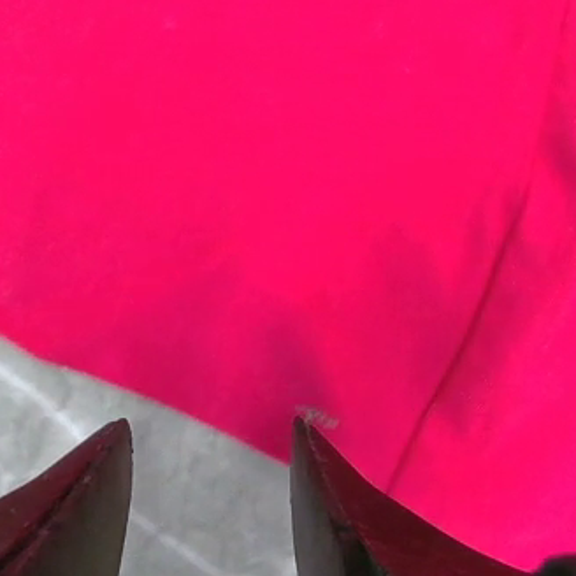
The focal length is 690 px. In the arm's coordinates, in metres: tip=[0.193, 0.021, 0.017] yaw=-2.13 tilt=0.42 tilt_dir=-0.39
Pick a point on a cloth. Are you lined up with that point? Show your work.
Cloth: at (431, 195)
Spot straight below the gripper: (212, 411)
Error right in the image ≈ 0.043 m
Error up in the image ≈ 0.050 m
Image right, in the arm's axes = (cos(yaw), sin(yaw)) = (cos(-2.13), sin(-2.13)) = (-0.531, -0.848)
Image up, in the arm's axes = (-sin(yaw), cos(yaw)) = (0.848, -0.531)
Move = error right · image right + error up · image up = 0.043 · (-0.531, -0.848) + 0.050 · (0.848, -0.531) = (0.020, -0.063) m
Goal = tip + move = (0.193, 0.021) + (0.020, -0.063) = (0.213, -0.042) m
Length of the move = √(0.020² + (-0.063)²) = 0.066 m
Lined up (within 0.02 m)? 0.066 ≥ 0.02, so no
